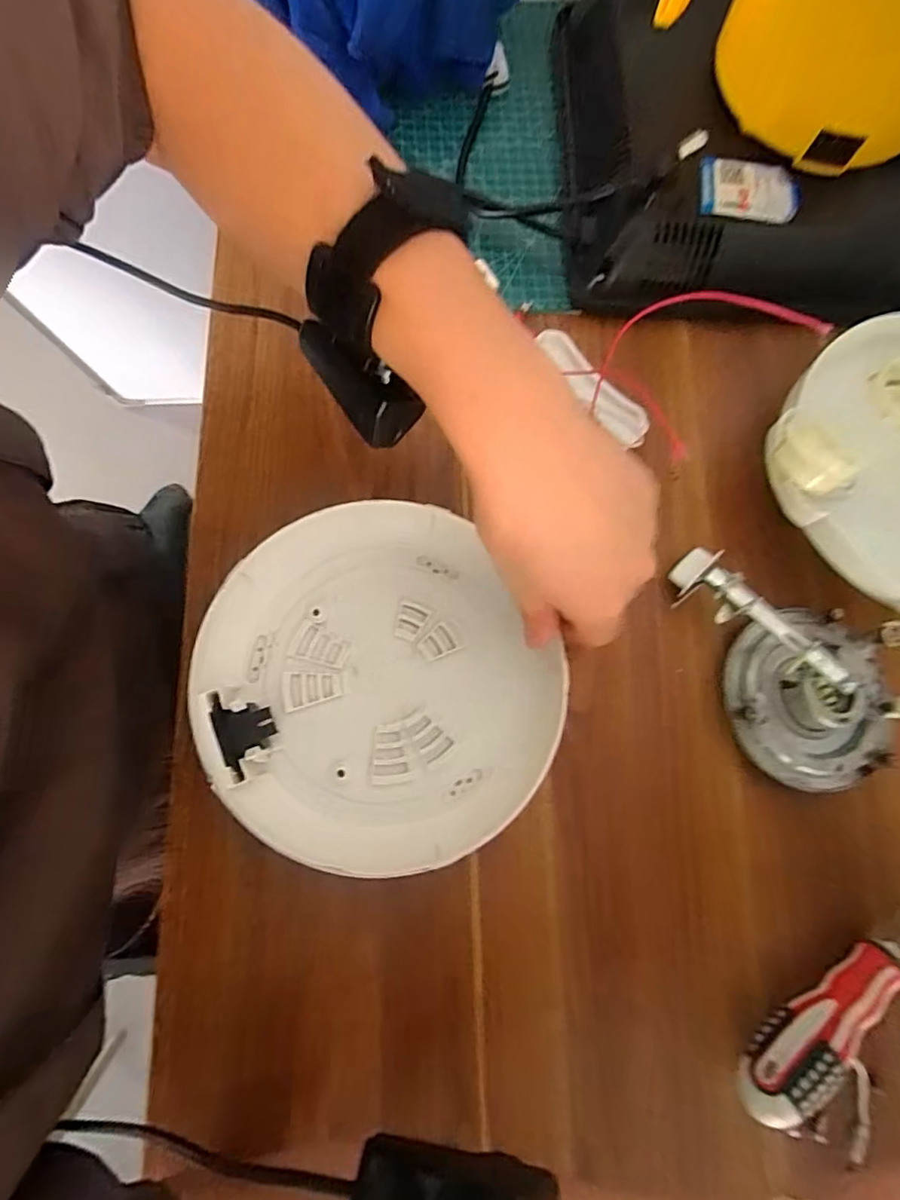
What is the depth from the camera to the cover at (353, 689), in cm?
32.6
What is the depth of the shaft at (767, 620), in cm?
34.2
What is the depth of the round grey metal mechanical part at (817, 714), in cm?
34.3
